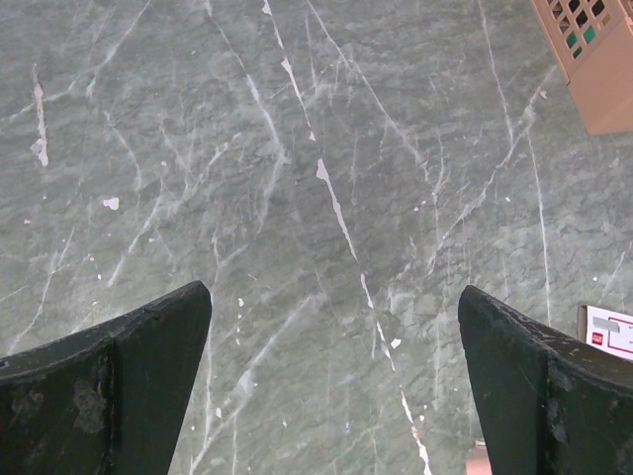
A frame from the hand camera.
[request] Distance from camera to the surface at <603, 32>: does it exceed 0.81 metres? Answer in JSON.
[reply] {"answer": false}
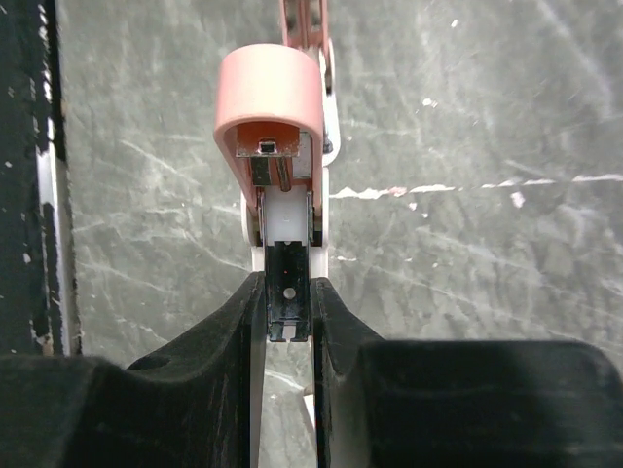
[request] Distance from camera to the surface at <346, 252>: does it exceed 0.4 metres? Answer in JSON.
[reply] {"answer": false}
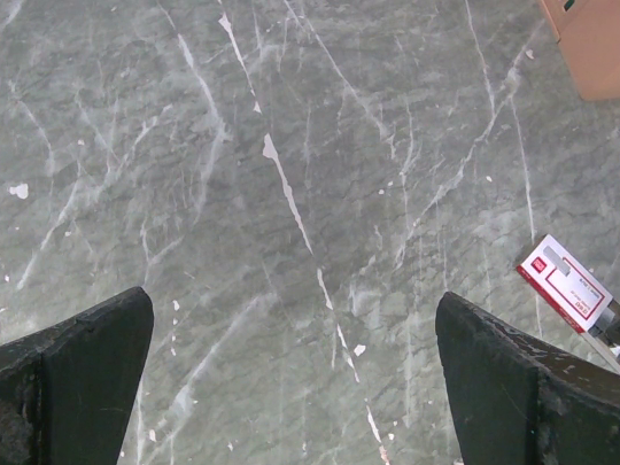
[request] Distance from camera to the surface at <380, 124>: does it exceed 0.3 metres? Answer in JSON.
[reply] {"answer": true}
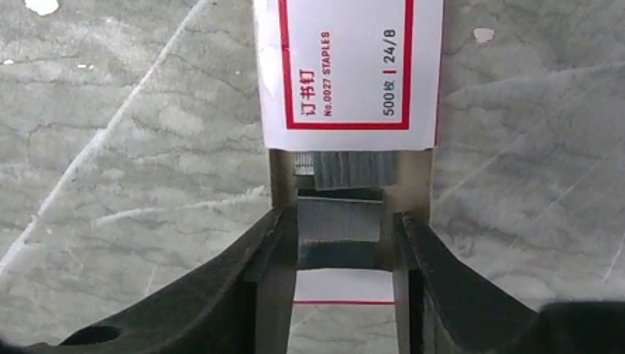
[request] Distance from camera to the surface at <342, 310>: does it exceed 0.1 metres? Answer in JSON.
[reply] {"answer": true}
